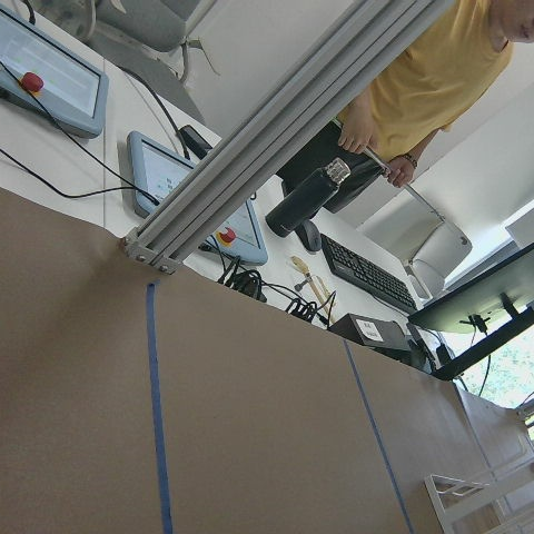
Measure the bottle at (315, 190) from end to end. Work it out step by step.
True size: about 23.1 cm
Endpoints: (272, 230), (345, 163)
Apparent size = sqrt((345 - 272)^2 + (230 - 163)^2) = 99 px
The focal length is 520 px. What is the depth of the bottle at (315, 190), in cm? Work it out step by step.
Depth = focal length * true size / apparent size = 520 * 23.1 / 99 = 121.3 cm
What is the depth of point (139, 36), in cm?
204.6
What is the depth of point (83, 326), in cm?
49.7
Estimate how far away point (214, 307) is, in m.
0.676
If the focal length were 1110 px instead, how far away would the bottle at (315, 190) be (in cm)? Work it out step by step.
Depth = focal length * true size / apparent size = 1110 * 23.1 / 99 = 259.0 cm
